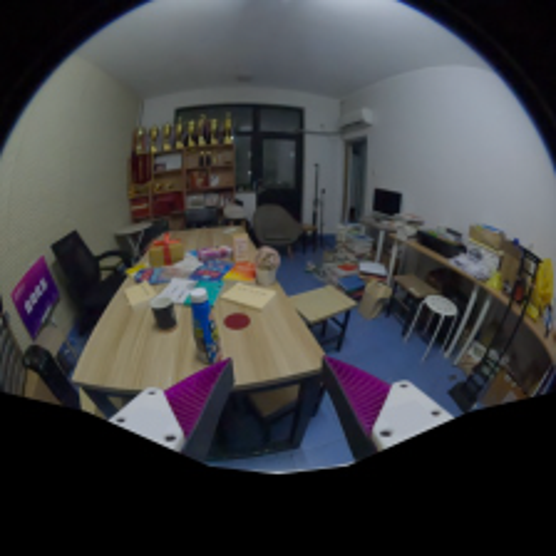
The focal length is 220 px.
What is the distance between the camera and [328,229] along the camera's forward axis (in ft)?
14.204

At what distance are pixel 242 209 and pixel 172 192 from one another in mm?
1222

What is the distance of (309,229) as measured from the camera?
12.183 ft

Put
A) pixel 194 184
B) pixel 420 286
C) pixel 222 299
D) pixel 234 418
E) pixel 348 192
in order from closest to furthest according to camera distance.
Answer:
pixel 222 299
pixel 234 418
pixel 420 286
pixel 194 184
pixel 348 192

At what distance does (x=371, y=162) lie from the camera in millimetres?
2838

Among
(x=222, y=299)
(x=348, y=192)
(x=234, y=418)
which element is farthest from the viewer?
(x=348, y=192)

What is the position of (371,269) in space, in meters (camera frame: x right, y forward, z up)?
(0.997, 2.217, 0.082)

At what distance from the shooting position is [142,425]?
0.194 ft

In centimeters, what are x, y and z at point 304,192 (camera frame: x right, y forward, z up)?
(46.6, 387.5, 159.6)

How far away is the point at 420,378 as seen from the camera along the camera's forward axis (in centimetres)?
128.3

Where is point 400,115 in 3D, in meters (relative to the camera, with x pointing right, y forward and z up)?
(1.576, 1.832, 2.094)

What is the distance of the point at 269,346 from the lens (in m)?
0.643

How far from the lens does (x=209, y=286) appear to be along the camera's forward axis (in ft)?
3.051

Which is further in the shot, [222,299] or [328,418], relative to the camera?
[328,418]

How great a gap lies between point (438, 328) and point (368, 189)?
252.5 cm

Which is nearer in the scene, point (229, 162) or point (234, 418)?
point (234, 418)

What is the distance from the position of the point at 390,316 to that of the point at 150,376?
2256 millimetres

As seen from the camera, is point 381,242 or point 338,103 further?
point 338,103

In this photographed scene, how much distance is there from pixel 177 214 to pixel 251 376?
3334 mm

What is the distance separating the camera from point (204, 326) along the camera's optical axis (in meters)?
0.501

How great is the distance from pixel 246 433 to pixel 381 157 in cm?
349.0

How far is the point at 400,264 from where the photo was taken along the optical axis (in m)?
2.591

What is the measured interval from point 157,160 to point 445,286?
4282 millimetres
